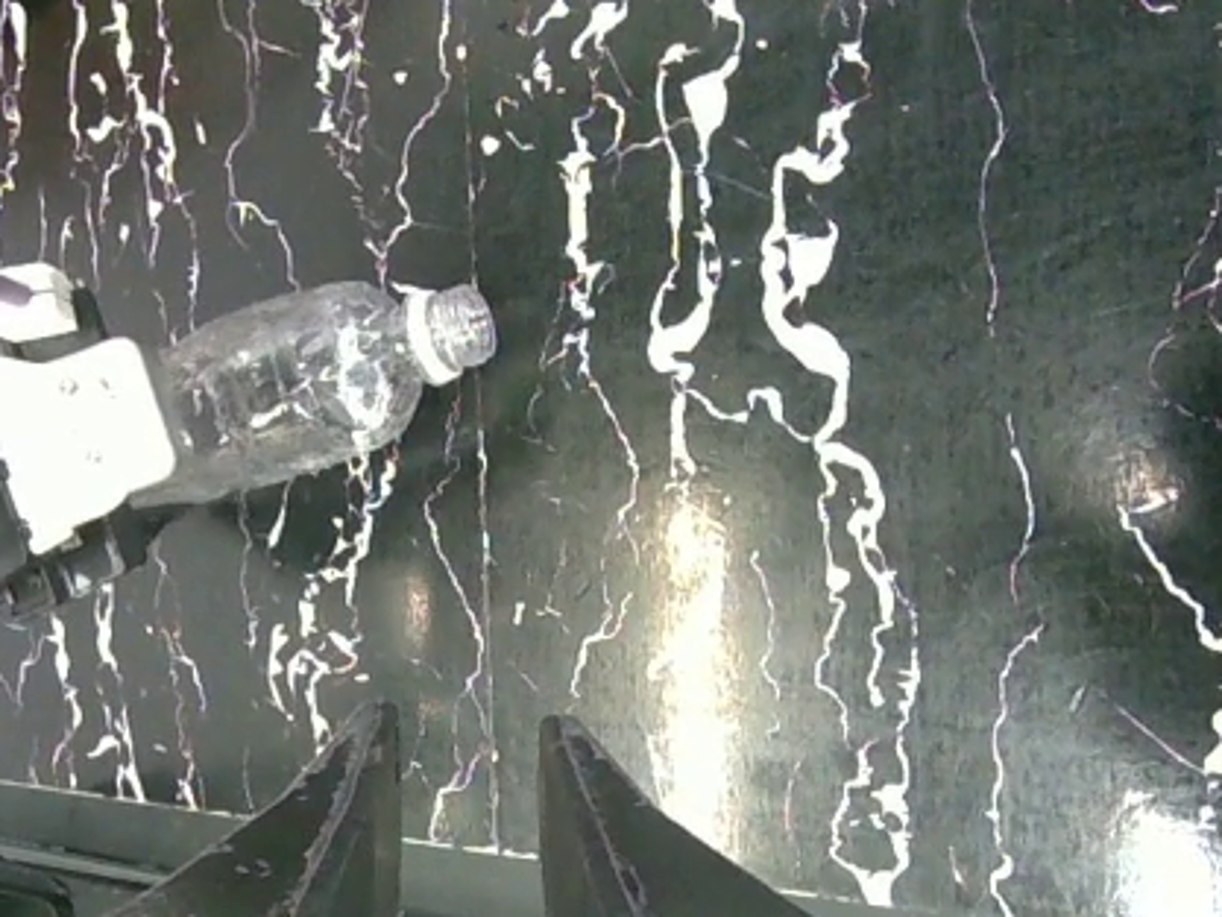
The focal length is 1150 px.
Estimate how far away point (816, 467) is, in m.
0.355
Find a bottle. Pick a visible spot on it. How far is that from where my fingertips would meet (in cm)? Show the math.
Where the fingertips would meet: pixel (461, 736), depth ~ 14.9 cm
Bottle: pixel (303, 382), depth ~ 36.8 cm
Forward = object depth - fingertip depth = 36.8 - 14.9 = 21.9 cm
Right of the fingertips ~ -5.3 cm
Down from the fingertips ~ -8.5 cm
Straight-line distance = sqrt(forward**2 + right**2 + down**2) = sqrt(21.9**2 + (-5.3)**2 + (-8.5)**2) = 24.1 cm
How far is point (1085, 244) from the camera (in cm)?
31.0
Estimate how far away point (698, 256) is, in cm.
36.8
